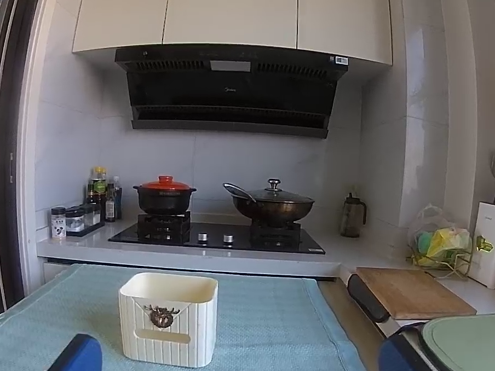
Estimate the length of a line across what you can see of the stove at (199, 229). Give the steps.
Real size: about 70.7 cm
Edge pixels: (132, 225), (312, 238)
Size in pixels = sqrt((312 - 132)^2 + (238 - 225)^2) = 180 px
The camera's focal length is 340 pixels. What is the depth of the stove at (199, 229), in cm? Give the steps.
Depth = focal length * real size / size in pixels = 340 * 70.7 / 180 = 133.5 cm
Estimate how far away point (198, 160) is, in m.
1.53
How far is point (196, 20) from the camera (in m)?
1.05
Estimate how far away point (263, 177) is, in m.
1.55
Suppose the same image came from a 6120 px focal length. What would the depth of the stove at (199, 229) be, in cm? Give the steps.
Depth = focal length * real size / size in pixels = 6120 * 70.7 / 180 = 2403.8 cm
